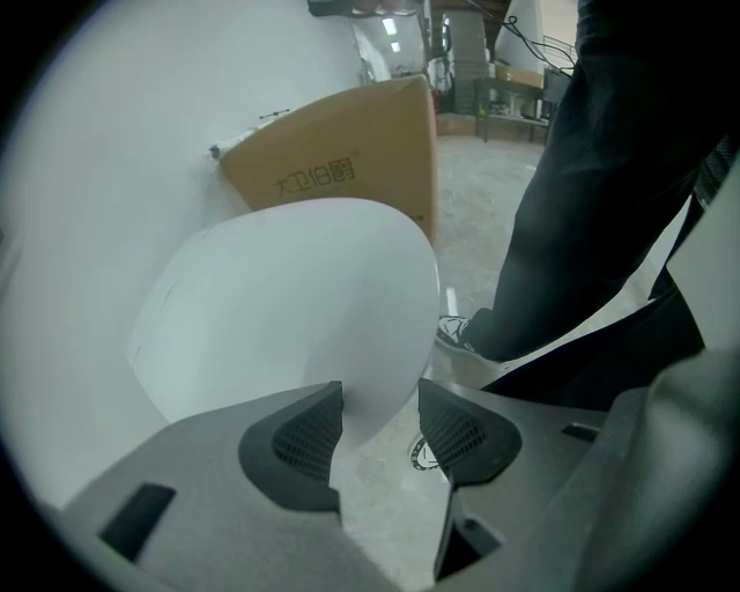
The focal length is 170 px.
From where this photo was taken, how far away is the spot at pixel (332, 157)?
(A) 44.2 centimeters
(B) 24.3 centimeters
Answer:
A
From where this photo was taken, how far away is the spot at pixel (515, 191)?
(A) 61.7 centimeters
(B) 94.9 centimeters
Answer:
B
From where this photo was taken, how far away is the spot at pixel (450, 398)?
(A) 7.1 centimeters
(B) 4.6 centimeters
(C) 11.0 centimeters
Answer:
A
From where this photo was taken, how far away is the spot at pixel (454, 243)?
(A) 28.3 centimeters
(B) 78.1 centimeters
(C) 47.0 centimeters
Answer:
B
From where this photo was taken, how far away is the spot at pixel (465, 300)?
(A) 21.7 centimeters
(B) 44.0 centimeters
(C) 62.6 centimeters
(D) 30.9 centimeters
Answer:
C
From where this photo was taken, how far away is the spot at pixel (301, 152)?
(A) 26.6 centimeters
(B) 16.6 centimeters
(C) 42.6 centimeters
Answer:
C
